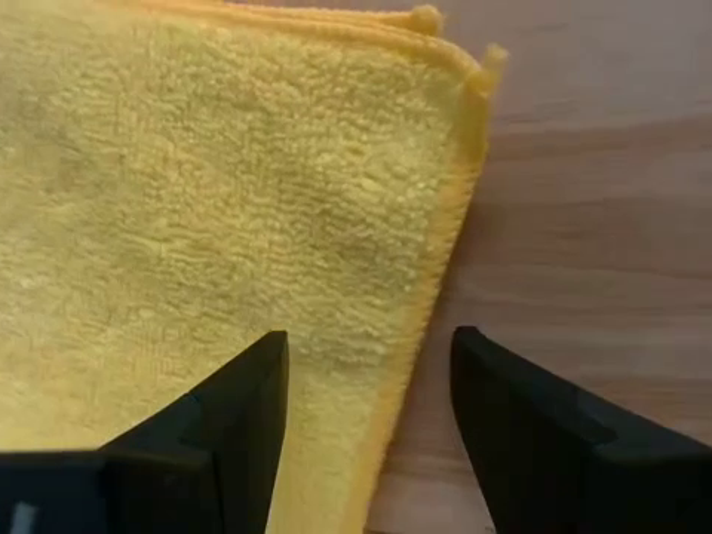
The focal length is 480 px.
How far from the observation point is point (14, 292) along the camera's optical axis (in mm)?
132

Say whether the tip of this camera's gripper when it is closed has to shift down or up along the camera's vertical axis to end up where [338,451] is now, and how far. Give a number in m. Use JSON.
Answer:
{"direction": "down", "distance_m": 0.026}

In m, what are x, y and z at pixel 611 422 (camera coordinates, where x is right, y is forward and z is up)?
(0.035, 0.068, -0.021)

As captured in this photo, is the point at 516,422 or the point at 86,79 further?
the point at 86,79

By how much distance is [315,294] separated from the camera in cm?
10.9

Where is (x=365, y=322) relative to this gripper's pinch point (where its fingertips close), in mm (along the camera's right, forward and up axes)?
(-2, -2, 7)

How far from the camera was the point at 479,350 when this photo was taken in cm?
9.5

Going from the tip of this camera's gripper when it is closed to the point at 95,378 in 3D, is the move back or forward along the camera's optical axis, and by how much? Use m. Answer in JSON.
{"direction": "forward", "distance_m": 0.021}

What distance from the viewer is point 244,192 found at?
0.108m

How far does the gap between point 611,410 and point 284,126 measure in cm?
7.8

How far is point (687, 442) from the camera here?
63 mm

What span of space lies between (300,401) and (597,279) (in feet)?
0.230

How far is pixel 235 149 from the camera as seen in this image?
10.5 cm

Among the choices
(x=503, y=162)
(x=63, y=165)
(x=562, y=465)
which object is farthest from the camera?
(x=63, y=165)

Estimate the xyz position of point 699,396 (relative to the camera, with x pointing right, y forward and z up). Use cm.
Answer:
(6.7, 9.7, -2.5)

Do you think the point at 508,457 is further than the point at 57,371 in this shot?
No

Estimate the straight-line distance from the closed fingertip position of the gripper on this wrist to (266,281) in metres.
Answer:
0.030

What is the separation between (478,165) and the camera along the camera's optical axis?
3.67 inches

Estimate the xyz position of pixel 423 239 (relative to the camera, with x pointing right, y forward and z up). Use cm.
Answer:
(1.4, 9.9, 0.6)

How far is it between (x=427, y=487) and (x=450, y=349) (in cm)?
3.7

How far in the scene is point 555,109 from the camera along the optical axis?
0.089 meters

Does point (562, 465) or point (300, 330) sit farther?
point (300, 330)

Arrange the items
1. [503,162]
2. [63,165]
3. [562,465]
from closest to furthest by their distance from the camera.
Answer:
[562,465] < [503,162] < [63,165]

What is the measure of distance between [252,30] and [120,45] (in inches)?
1.31

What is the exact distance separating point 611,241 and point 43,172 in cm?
13.3

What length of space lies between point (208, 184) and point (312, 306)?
0.037 metres

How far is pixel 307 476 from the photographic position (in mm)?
120
